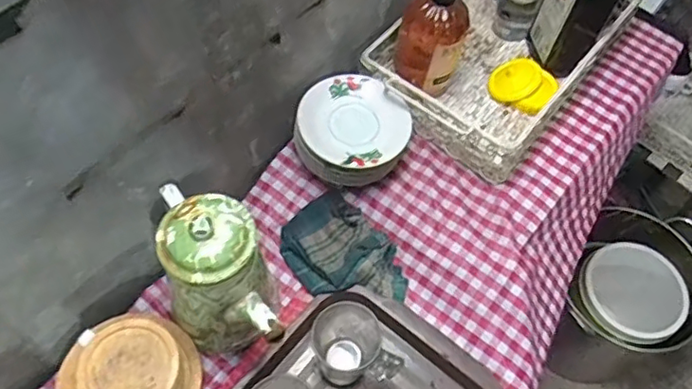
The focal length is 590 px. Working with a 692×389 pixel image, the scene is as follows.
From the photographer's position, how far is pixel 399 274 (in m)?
0.790

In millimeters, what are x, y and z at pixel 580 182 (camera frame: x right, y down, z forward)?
(339, -17, 856)

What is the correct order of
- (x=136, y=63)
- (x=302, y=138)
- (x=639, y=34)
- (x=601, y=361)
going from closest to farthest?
(x=136, y=63) < (x=302, y=138) < (x=639, y=34) < (x=601, y=361)

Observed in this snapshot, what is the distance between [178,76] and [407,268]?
0.385 meters

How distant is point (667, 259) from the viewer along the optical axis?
134.1 cm

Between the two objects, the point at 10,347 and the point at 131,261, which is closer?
the point at 10,347

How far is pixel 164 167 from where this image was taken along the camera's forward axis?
2.172 ft

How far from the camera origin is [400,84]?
0.800 meters

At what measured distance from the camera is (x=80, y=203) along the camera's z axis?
58.2cm

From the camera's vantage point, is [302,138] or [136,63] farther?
[302,138]

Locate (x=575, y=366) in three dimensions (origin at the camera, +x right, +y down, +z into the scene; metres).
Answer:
(0.581, 0.435, 1.498)

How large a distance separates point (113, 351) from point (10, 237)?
15.9 centimetres

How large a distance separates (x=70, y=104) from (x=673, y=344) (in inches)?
48.97

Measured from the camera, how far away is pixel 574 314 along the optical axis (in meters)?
1.221

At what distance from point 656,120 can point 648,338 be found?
1.524ft

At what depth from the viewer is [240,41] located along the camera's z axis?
63.8cm

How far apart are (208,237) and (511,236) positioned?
41.3cm

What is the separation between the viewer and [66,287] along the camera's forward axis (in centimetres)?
64.7

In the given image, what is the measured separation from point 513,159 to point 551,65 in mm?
200

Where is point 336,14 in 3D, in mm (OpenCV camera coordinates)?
(-12, -233, 769)

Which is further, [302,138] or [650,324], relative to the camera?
[650,324]

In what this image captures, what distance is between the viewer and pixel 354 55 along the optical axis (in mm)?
862

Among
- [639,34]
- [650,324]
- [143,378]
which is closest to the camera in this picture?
[143,378]
